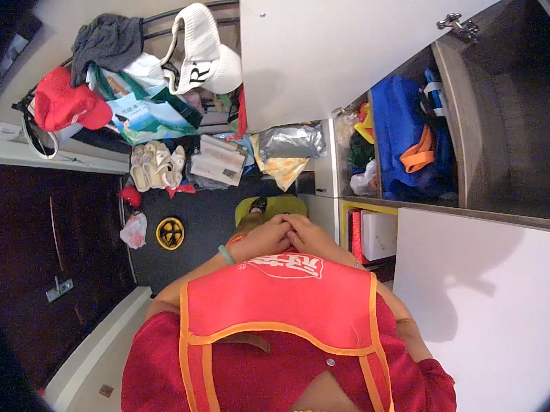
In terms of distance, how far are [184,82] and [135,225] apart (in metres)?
1.666

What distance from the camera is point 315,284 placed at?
235 mm

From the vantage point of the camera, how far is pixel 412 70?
39.0 cm

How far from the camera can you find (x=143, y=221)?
156.6 cm

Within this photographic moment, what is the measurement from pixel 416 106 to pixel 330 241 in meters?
0.413

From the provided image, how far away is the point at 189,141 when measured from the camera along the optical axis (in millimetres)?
1044

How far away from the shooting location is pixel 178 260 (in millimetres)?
1715

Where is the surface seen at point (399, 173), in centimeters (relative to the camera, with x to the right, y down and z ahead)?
(32.5, -8.5, 48.3)

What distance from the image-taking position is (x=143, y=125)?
0.460 meters

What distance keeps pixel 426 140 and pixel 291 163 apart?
2.481ft

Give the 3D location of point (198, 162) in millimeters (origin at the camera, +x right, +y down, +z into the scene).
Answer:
(-416, -227, 1065)

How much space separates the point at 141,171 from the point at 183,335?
1104mm

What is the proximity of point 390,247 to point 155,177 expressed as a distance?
1160mm

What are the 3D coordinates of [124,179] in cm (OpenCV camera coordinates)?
(-136.2, -21.9, 152.7)

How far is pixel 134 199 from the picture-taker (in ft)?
4.894

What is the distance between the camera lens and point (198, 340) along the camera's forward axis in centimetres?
14.5

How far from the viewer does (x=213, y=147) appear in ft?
3.489
